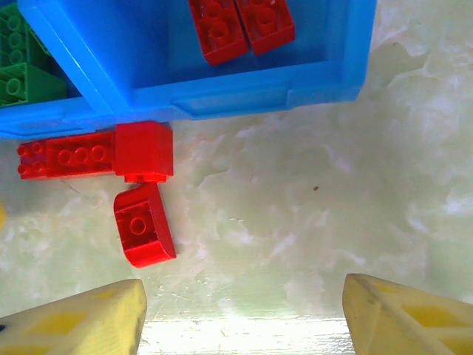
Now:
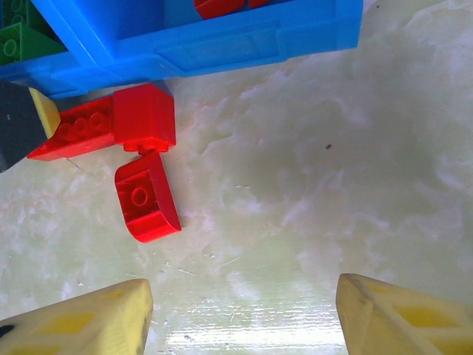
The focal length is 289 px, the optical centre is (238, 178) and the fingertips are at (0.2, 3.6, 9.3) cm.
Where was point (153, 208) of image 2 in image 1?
[151, 238]
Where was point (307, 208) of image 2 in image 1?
[294, 243]
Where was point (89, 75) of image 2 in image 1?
[101, 120]
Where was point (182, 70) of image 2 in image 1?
[192, 115]
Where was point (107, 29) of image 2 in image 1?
[124, 80]
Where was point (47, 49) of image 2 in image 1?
[50, 88]
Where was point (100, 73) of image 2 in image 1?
[112, 118]
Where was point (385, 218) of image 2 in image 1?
[362, 255]
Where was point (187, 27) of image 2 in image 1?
[203, 81]
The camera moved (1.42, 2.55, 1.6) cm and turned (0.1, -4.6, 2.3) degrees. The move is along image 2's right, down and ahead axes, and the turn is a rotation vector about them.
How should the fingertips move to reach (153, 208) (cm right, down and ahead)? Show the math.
Match in image 1: (151, 238)
Lens distortion: small
Corrected for the turn = (151, 238) rotated by (-0.1, 4.6, -2.3) degrees = (178, 240)
Shift in y = 240 - 208 = 32 px
Pixels from centre = 240 - 178 = 62 px
Depth = (focal length · move down - pixels from centre · move ahead) / shift = (289 · 2.55 - 62 · 1.6) / 32 = (736.95 - 99.2) / 32 = 637.75 / 32 = 19.9 cm
Right of the camera = (x - centre x) · depth / focal length = (153 - 238) · 19.9 / 289 = -5.9 cm
Down from the camera = (y - centre y) · depth / focal length = (208 - 178) · 19.9 / 289 = 2.1 cm
Offset = (right, down, depth) - fingertips = (-5.9, 2.1, 19.9) - (0.2, 3.6, 9.3) = (-6.1, -1.5, 10.6) cm
If I closed now, would that point be between the fingertips? no
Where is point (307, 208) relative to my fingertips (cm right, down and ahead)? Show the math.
Match in image 1: (294, 243)
Lens distortion: small
Corrected for the turn = (294, 243) rotated by (-0.1, 4.6, -2.3) degrees = (321, 242)
Shift in y = 242 - 208 = 34 px
Pixels from centre = 242 - 178 = 64 px
Depth = (focal length · move down - pixels from centre · move ahead) / shift = (289 · 2.55 - 64 · 1.6) / 34 = (736.95 - 102.4) / 34 = 634.55 / 34 = 18.7 cm
Right of the camera = (x - centre x) · depth / focal length = (307 - 238) · 18.7 / 289 = 4.5 cm
Down from the camera = (y - centre y) · depth / focal length = (208 - 178) · 18.7 / 289 = 1.9 cm
Offset = (right, down, depth) - fingertips = (4.5, 1.9, 18.7) - (0.2, 3.6, 9.3) = (4.3, -1.7, 9.4) cm
If I closed now, would that point be between the fingertips? no
